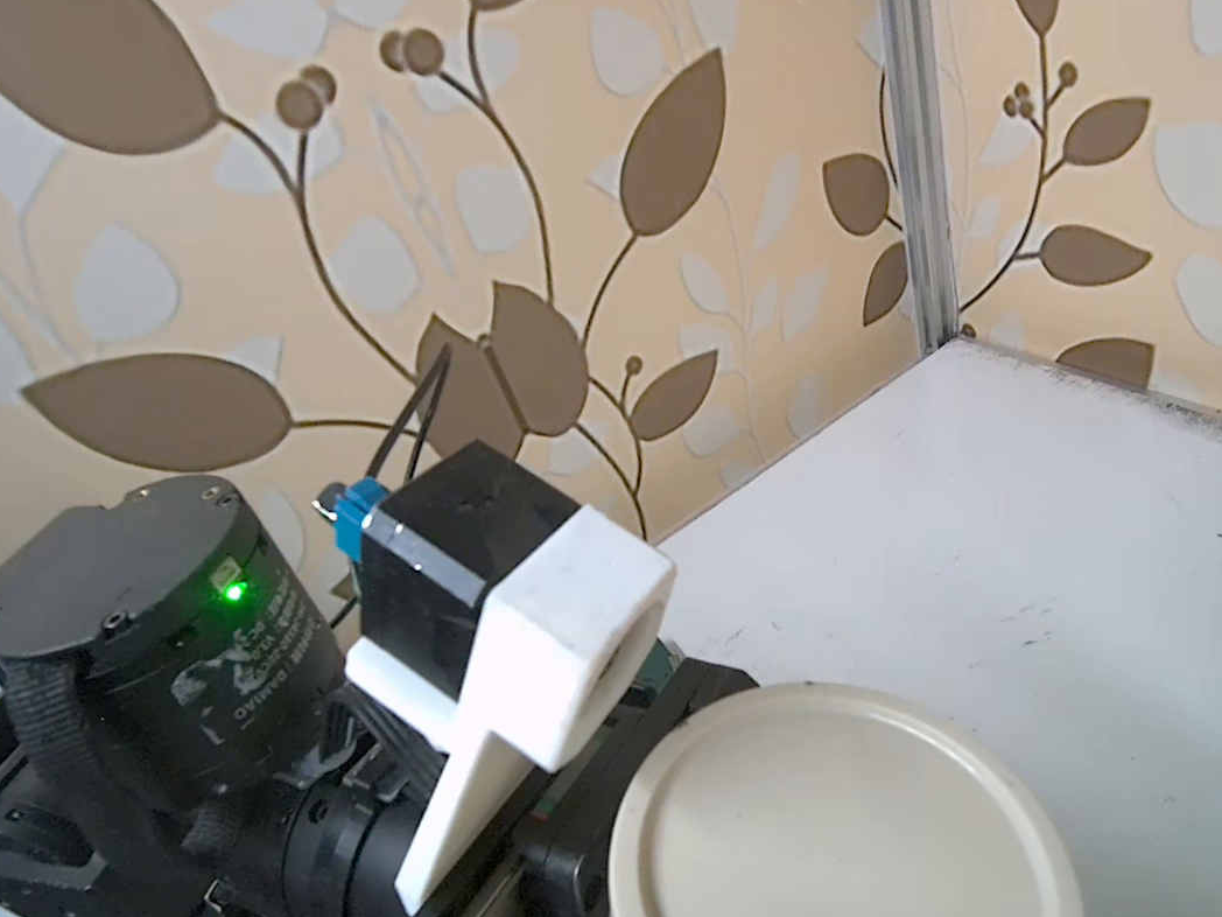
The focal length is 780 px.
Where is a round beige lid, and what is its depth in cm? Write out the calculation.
Pixel: (847, 914)
Edges: (611, 911), (1081, 911)
Span in pixels = 1081 − 611 = 470 px
Actual span ≈ 7.6 cm
Distance from the camera = focal length × actual span ÷ span in pixels = 780 × 7.6 ÷ 470 = 12.6 cm
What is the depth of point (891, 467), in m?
0.72
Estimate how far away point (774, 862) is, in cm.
13.4
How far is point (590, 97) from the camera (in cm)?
61.9
